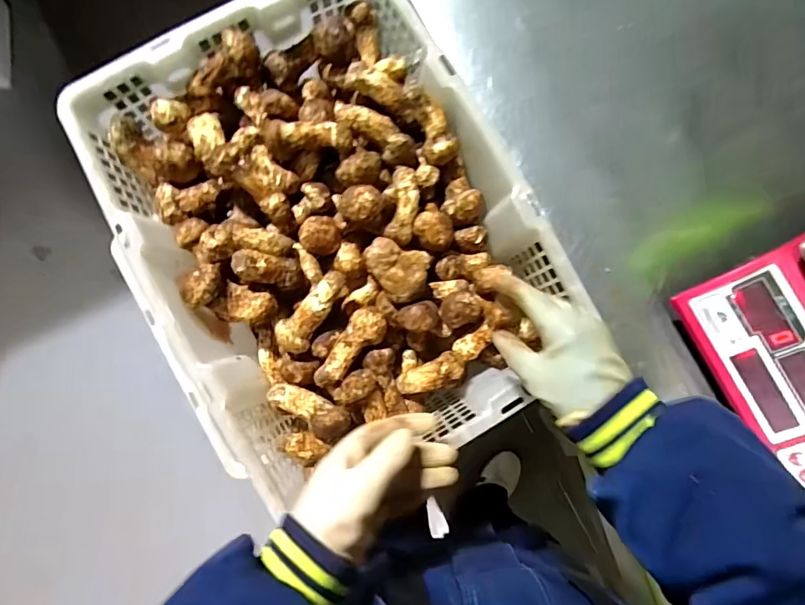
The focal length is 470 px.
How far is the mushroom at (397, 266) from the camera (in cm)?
48.7
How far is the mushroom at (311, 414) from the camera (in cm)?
48.8
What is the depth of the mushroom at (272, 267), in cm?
49.0
